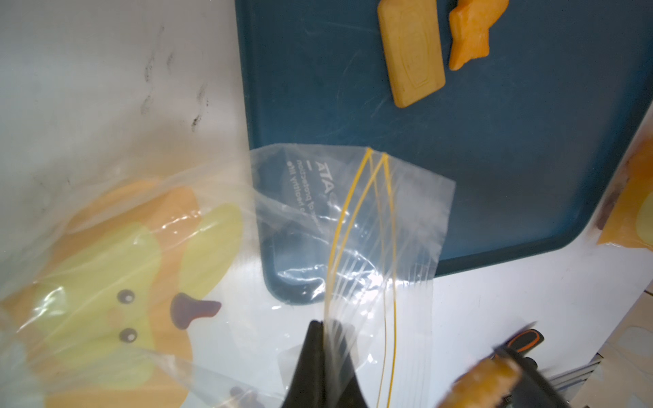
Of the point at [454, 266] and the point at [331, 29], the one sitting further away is the point at [454, 266].
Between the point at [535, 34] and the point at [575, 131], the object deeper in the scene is the point at [575, 131].
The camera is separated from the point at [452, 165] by 19 cm.
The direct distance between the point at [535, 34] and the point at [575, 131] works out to 11 cm.
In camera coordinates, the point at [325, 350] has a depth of 8 cm.
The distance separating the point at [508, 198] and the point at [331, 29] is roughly 22 cm.
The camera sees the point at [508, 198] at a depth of 23 cm.
